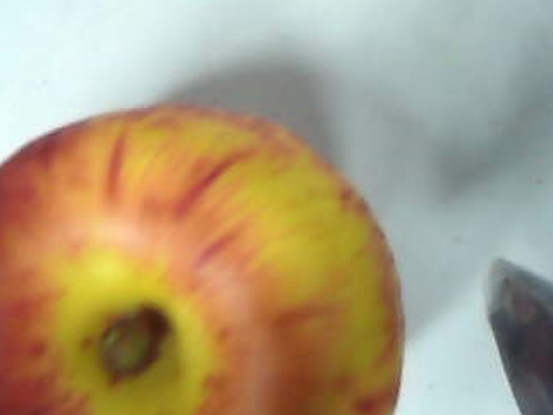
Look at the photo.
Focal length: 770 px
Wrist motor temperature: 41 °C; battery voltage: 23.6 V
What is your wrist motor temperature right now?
41 °C
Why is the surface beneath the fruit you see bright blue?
It isn't; it's whitish-grey.
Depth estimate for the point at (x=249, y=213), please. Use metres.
The point at (x=249, y=213) lies at roughly 0.093 m from the camera.
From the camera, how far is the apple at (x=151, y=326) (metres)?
The apple at (x=151, y=326) sits 0.095 m from the camera.
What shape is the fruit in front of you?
Round
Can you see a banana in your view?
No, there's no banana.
